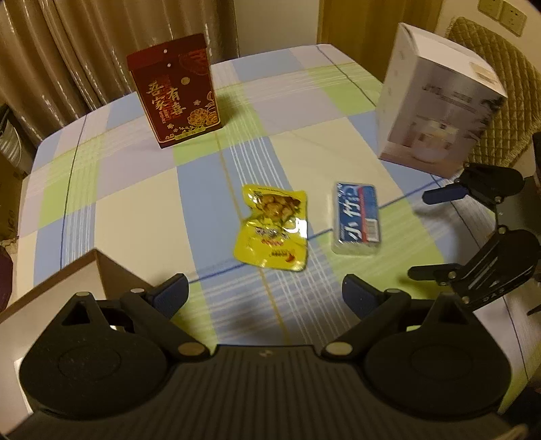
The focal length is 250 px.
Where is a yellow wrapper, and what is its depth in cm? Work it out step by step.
Position in the image: (271, 239)
Edge pixels: (242, 223), (306, 232)
Span in pixels = √((306 − 242)² + (232 − 223)²) = 65 px
Physical span ≈ 7.7 cm
Distance = focal length × physical span / span in pixels = 250 × 7.7 / 65 = 29.6 cm
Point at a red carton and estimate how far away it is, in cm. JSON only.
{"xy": [171, 77], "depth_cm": 28.0}
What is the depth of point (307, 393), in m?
0.043
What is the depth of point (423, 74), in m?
0.208
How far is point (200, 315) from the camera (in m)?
0.257
